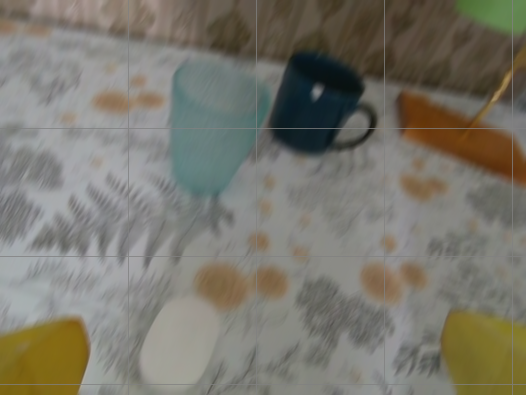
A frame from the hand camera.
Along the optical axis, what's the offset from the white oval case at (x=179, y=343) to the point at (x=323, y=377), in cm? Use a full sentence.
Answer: The camera's distance to the point at (x=323, y=377) is greater than its distance to the white oval case at (x=179, y=343) by 3.8 centimetres.
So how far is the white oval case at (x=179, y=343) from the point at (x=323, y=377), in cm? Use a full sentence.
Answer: Going straight from the white oval case at (x=179, y=343) to the point at (x=323, y=377) covers 10.7 centimetres.
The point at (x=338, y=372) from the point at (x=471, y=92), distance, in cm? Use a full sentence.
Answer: In the real scene, the point at (x=338, y=372) and the point at (x=471, y=92) are separated by 72.9 centimetres, point to point.
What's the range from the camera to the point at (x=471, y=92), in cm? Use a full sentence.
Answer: Seen from the camera, the point at (x=471, y=92) lies at a depth of 75.7 centimetres.
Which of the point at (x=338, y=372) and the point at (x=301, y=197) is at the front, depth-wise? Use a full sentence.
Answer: Weighing the point at (x=338, y=372) against the point at (x=301, y=197) for camera distance, the nearer is the point at (x=338, y=372).
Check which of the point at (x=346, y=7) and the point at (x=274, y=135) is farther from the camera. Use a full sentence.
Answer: Ranking the point at (x=346, y=7) and the point at (x=274, y=135) by depth, the farther comes out as the point at (x=346, y=7).
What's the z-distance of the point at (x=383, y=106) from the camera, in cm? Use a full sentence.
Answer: The camera is separated from the point at (x=383, y=106) by 57.5 centimetres.
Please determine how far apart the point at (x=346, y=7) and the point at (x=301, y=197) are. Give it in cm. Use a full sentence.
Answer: In the real scene, the point at (x=346, y=7) and the point at (x=301, y=197) are separated by 35.8 centimetres, point to point.
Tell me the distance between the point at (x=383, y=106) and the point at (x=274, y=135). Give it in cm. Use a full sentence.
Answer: The 3D distance between the point at (x=383, y=106) and the point at (x=274, y=135) comes to 25.1 centimetres.
